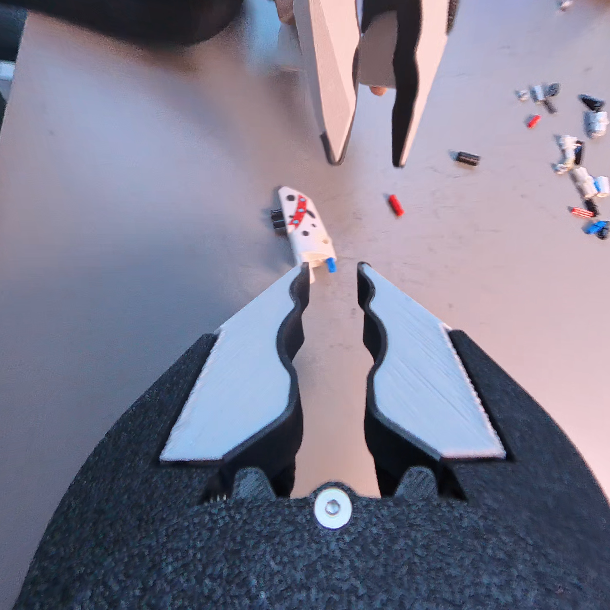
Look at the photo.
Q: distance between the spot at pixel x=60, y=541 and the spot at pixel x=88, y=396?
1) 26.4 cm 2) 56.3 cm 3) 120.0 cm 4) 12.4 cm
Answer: 4)
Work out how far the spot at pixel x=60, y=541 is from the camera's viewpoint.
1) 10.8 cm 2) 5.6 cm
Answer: 2)
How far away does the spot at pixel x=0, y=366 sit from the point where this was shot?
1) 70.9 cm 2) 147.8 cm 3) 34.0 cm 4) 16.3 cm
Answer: 4)
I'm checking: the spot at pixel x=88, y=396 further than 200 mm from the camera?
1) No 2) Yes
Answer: 1)
